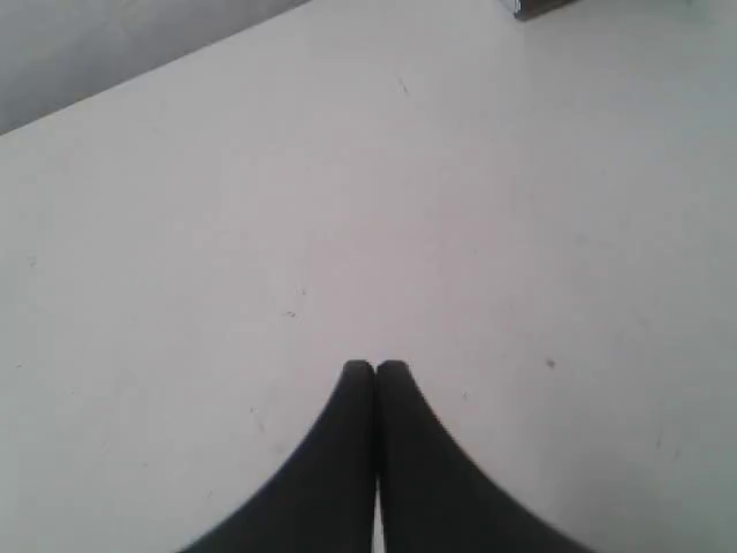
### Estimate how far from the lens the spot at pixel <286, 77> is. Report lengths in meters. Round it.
Its depth is about 0.54 m.

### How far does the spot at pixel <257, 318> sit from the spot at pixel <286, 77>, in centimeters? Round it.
Just about 29 cm.

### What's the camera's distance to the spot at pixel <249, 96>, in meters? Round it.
0.53 m, roughly.

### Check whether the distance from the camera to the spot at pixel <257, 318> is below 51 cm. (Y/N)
Y

